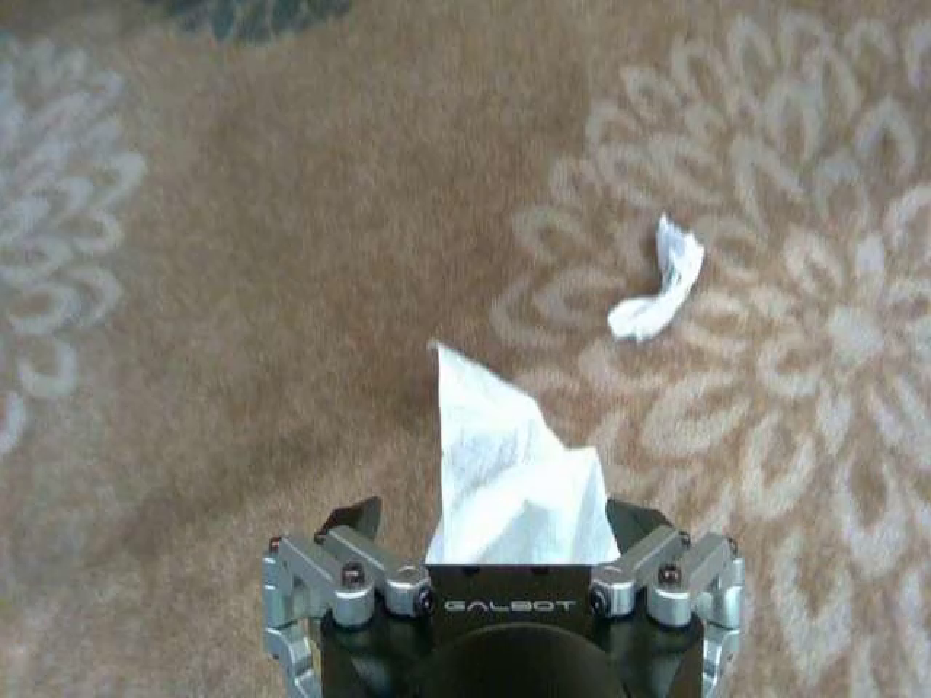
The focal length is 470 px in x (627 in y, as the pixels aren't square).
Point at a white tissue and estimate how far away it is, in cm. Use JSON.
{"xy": [509, 457], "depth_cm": 28.3}
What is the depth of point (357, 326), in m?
0.340
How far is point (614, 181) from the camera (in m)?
0.349
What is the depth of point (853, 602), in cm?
24.9
